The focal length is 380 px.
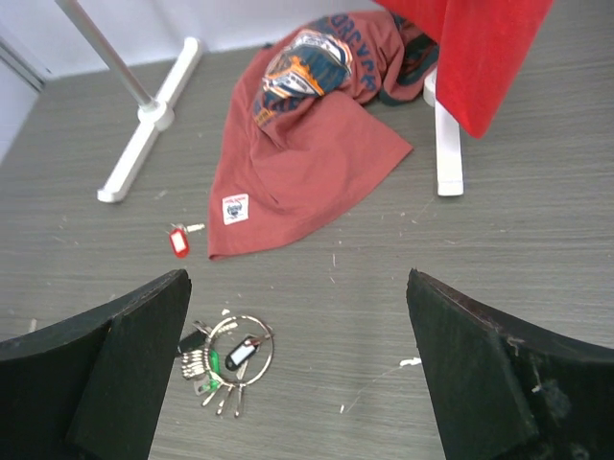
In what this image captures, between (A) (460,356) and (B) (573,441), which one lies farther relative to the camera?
(A) (460,356)

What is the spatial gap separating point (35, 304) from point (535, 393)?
67.7 centimetres

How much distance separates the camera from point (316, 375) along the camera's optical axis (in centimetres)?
41.5

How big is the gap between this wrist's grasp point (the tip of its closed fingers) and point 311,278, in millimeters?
321

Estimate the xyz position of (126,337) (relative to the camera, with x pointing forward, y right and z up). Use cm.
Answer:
(9.7, -4.6, -2.7)

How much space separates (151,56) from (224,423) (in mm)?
728

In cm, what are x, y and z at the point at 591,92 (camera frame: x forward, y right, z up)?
(48.1, 37.3, 18.3)

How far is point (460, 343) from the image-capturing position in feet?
0.33

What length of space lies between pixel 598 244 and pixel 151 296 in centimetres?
46.0

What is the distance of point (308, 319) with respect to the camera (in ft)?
1.46

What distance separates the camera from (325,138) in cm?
50.0

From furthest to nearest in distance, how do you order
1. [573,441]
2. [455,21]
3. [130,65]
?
[130,65], [455,21], [573,441]

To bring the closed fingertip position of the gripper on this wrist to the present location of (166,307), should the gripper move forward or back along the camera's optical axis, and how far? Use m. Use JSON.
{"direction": "back", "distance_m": 0.023}

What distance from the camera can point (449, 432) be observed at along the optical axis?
107mm

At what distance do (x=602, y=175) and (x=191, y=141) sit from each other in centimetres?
58.1

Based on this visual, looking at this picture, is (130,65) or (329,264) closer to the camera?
(329,264)

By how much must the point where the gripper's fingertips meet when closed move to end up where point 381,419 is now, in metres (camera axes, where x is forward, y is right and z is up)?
(0.230, 0.083, -0.169)

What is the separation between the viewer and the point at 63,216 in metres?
0.64

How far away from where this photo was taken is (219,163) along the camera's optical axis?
57.4cm

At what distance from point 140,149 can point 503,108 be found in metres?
0.56

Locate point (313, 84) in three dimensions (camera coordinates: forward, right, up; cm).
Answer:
(52.4, 1.6, 20.9)

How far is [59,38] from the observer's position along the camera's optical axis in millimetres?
783

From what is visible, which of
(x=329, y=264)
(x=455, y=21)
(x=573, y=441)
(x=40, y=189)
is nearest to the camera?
(x=573, y=441)

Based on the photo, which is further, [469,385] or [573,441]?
[469,385]

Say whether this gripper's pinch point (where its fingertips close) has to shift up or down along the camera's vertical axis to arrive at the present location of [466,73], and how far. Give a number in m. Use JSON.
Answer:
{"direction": "up", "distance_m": 0.169}

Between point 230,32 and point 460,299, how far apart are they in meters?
0.75

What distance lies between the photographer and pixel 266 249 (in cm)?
50.1
